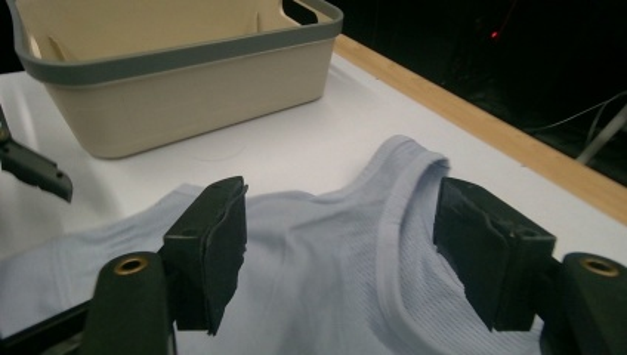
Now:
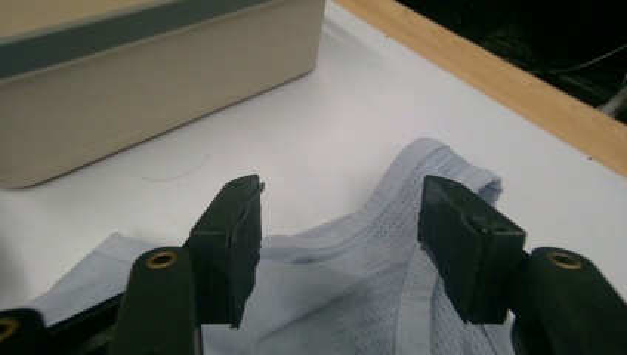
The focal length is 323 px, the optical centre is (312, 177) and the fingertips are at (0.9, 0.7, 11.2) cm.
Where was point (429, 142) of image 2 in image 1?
[401, 138]
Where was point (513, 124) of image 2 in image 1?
[469, 141]
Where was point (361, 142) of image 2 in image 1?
[356, 146]
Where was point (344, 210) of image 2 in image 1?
[341, 184]
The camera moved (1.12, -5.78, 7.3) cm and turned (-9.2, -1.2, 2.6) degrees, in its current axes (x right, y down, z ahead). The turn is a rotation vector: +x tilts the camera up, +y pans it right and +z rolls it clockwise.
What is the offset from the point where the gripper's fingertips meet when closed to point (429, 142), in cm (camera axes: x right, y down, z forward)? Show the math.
In image 1: (401, 138)
Lens distortion: small
With the camera's turn undone = (401, 138) rotated by (9.2, 1.2, -2.6) degrees = (408, 79)
Disparity in y = 79 - 142 = -63 px
Pixels from centre = 79 - 177 = -98 px
Depth = (focal length * move down - pixels from centre * move ahead) / disparity = (323 * (-5.78) - (-98) * 7.3) / (-63) = (-1866.94 - (-715.4)) / (-63) = -1151.54 / (-63) = 18.3 cm
Right of the camera = (x - centre x) * depth / focal length = (429 - 312) * 18.3 / 323 = 6.6 cm
Down from the camera = (y - centre y) * depth / focal length = (142 - 177) * 18.3 / 323 = -2.0 cm
Offset = (right, down, depth) - fingertips = (6.6, -2.0, 18.3) - (0.9, 0.7, 11.2) = (5.7, -2.7, 7.1) cm
Between the fingers? no
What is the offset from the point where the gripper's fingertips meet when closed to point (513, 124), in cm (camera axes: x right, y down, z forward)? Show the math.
In image 1: (469, 141)
Lens distortion: small
With the camera's turn undone = (469, 141) rotated by (9.2, 1.2, -2.6) degrees = (480, 79)
Disparity in y = 79 - 124 = -45 px
Pixels from centre = 79 - 177 = -98 px
Depth = (focal length * move down - pixels from centre * move ahead) / disparity = (323 * (-5.78) - (-98) * 7.3) / (-45) = (-1866.94 - (-715.4)) / (-45) = -1151.54 / (-45) = 25.6 cm
Right of the camera ≈ 16.1 cm
Down from the camera ≈ -4.3 cm
Offset = (right, down, depth) - fingertips = (16.1, -4.3, 25.6) - (0.9, 0.7, 11.2) = (15.2, -5.0, 14.4) cm
Between the fingers? no
